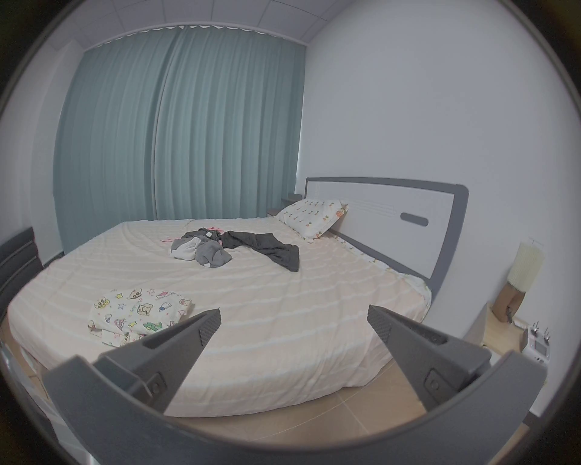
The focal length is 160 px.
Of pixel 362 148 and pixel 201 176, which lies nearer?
pixel 362 148

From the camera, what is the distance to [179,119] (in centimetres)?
121.5

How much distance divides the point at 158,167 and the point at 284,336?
191.0 centimetres

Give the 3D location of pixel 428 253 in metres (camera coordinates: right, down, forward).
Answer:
(0.635, 0.094, 0.566)

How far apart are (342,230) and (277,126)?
4.869ft

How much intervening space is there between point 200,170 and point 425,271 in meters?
2.036

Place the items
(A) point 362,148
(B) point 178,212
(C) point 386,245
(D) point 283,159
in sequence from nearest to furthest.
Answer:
1. (C) point 386,245
2. (A) point 362,148
3. (B) point 178,212
4. (D) point 283,159

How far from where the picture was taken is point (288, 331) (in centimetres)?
36.2

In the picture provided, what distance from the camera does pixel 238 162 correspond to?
5.362ft

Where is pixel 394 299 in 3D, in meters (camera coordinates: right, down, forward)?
(0.385, 0.246, 0.485)

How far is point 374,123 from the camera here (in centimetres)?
81.2

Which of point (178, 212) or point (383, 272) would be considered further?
point (178, 212)

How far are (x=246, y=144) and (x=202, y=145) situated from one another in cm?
49.0

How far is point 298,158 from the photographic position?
6.241ft

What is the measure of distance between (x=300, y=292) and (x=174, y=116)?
6.641 ft

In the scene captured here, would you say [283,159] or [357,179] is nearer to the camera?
[357,179]

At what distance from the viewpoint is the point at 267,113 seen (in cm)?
156.7

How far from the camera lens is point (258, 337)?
0.336 meters

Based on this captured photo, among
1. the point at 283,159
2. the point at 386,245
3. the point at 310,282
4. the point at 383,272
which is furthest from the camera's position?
the point at 283,159

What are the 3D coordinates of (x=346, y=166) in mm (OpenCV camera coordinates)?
(436, -519, 1118)

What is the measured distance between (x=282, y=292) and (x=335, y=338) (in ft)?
0.754

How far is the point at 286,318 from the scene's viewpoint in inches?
16.00

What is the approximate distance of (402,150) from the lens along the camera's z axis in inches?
26.24
